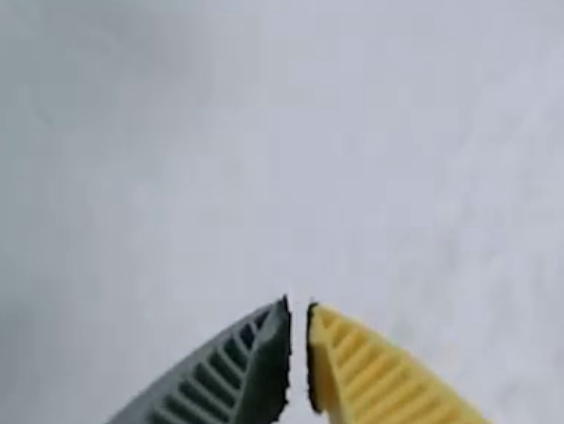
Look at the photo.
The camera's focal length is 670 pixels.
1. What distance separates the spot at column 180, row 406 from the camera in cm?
10.1
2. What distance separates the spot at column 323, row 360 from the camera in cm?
12.1
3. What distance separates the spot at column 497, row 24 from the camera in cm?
24.7
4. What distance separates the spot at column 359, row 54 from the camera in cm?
25.0
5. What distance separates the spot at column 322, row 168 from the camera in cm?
24.7
